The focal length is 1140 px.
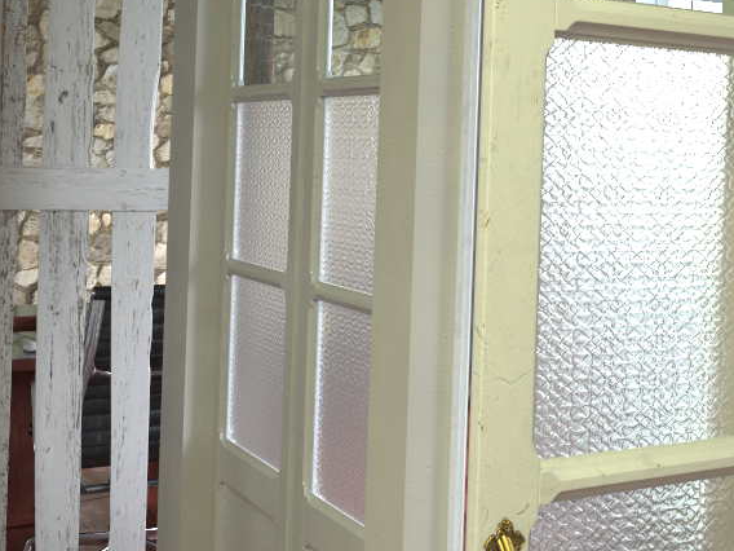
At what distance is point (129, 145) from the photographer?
3.23m

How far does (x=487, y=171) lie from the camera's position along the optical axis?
100 cm

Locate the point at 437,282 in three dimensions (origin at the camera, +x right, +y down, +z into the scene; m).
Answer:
(0.12, 0.01, 1.94)

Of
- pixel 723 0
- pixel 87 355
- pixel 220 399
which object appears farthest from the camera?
pixel 87 355

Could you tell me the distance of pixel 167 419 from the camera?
3.05 metres

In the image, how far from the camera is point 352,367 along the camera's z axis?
233 cm

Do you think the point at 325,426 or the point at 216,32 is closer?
the point at 325,426

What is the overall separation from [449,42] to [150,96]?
1.54 meters

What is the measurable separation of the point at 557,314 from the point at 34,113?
17.2ft

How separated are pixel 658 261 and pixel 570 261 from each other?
4.3 inches

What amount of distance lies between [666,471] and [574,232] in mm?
257

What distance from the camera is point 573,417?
109 centimetres

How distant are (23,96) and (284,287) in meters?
1.02

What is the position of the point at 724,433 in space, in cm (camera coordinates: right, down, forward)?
(37, 16, 118)

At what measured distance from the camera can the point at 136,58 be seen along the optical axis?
3.20 m

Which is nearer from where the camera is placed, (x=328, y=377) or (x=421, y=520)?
(x=421, y=520)

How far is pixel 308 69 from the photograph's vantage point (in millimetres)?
2489

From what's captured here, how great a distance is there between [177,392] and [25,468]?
1.77 meters

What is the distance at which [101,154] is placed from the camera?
607 centimetres

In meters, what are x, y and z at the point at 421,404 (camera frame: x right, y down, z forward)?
(0.09, 0.21, 1.95)

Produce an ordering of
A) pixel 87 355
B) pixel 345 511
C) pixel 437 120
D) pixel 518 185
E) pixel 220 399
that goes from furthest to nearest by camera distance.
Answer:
pixel 87 355
pixel 220 399
pixel 345 511
pixel 437 120
pixel 518 185

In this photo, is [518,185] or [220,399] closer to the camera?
[518,185]

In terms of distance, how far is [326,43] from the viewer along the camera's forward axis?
94.7 inches
